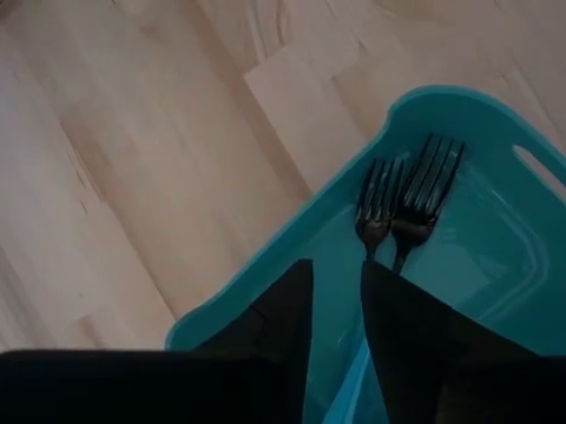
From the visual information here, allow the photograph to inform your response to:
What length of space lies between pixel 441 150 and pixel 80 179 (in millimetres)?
258

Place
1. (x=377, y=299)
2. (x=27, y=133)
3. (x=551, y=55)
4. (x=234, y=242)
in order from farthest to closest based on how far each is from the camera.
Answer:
(x=27, y=133), (x=234, y=242), (x=551, y=55), (x=377, y=299)

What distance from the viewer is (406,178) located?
0.707ft

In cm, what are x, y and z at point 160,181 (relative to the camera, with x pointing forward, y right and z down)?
(27.8, -8.6, -2.1)

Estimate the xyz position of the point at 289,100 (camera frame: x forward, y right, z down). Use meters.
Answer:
(0.245, 0.005, -0.071)

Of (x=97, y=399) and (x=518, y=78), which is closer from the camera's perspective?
(x=97, y=399)

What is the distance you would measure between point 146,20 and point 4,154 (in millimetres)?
162

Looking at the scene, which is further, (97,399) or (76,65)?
(76,65)

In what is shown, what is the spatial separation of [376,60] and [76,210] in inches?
9.65

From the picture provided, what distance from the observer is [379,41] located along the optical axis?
0.738 ft

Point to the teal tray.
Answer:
(448,100)

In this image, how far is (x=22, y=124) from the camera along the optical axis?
1.008ft

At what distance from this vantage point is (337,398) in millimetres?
245

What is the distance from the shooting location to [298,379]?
2.83 inches

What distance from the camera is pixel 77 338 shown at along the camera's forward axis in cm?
31.8

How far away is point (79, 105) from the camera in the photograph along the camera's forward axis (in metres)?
0.29

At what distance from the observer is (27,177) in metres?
0.31
